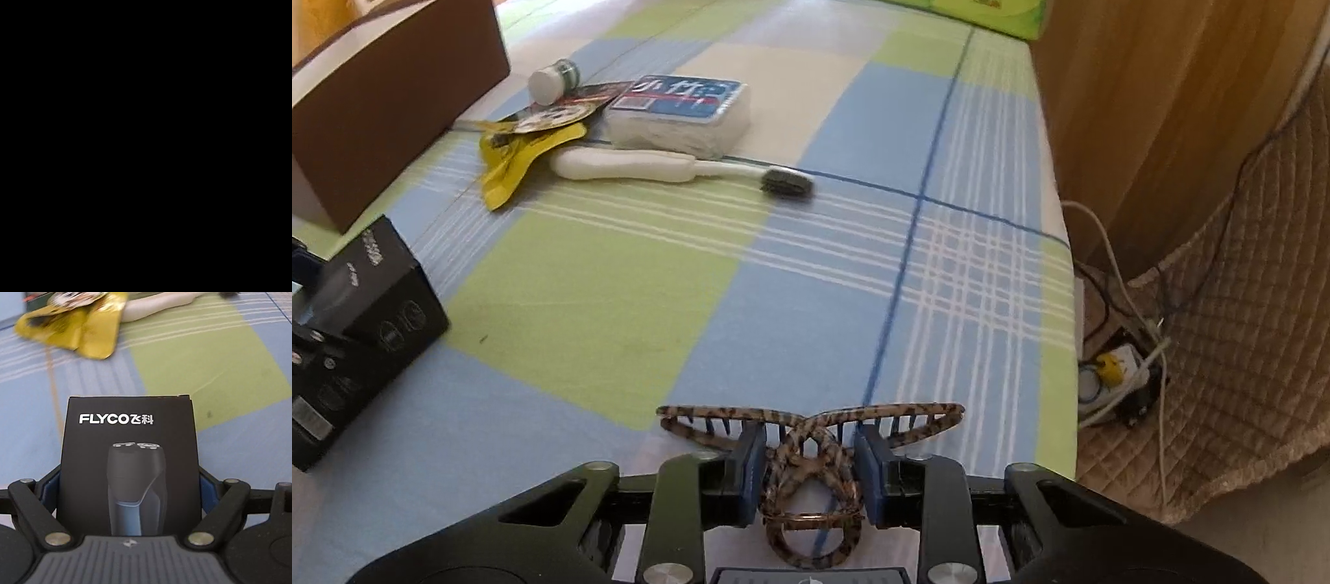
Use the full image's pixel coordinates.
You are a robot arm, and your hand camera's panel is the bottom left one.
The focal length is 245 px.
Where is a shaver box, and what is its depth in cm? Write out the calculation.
Pixel: (130, 459)
Edge pixels: (60, 466), (198, 466)
Apparent size = 198 - 60 = 138 px
Physical size ≈ 7.3 cm
Depth = focal length * physical size / apparent size = 245 * 7.3 / 138 = 13.0 cm
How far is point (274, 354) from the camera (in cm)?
23.0
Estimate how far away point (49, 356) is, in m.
0.219
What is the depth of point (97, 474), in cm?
12.2
